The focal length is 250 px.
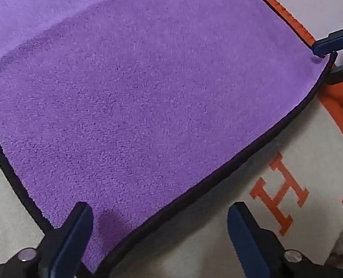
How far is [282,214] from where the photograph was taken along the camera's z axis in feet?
0.54

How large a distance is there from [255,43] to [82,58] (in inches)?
5.89

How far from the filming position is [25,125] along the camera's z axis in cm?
13.5

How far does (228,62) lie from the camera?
0.19 metres

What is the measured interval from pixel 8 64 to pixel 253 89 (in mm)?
186

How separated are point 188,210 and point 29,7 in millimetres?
202

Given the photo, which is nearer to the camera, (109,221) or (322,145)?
(109,221)

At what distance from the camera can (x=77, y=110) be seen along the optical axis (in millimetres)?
147

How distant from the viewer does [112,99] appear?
155 millimetres

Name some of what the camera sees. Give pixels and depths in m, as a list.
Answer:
- purple towel (127, 64): 0.165 m

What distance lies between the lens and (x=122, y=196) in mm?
138

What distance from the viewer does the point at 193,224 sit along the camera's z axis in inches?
5.79

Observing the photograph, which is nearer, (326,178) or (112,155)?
(112,155)

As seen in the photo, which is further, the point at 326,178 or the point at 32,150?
the point at 326,178

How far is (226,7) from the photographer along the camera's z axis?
21.2 cm

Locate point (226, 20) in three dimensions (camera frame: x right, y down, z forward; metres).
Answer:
(0.051, -0.109, 0.205)

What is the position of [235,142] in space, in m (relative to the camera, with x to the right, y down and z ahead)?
(0.044, 0.002, 0.168)

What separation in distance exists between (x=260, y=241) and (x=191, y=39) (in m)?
0.16
